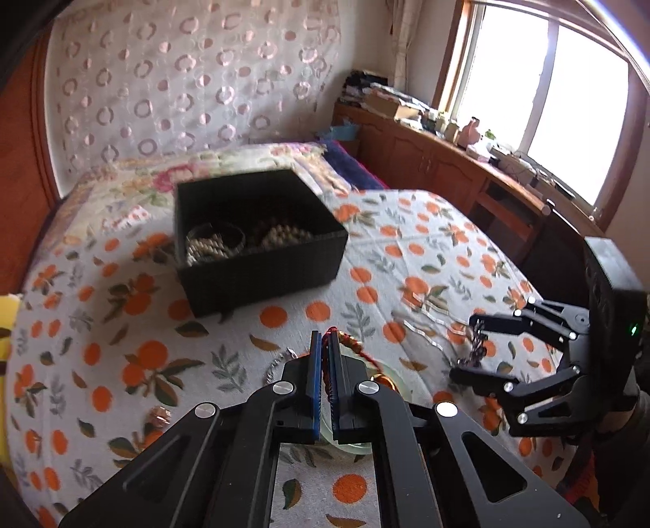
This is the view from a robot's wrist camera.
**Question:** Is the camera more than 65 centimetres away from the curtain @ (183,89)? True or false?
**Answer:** True.

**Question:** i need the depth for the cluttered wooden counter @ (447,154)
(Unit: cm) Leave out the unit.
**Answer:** 117.7

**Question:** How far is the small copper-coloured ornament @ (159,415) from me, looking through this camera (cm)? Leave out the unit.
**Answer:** 11.8

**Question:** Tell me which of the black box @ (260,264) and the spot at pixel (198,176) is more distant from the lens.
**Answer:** spot at pixel (198,176)

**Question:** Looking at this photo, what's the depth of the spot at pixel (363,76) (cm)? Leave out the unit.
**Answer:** 155.6

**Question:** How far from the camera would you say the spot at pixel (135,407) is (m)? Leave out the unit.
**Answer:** 0.115

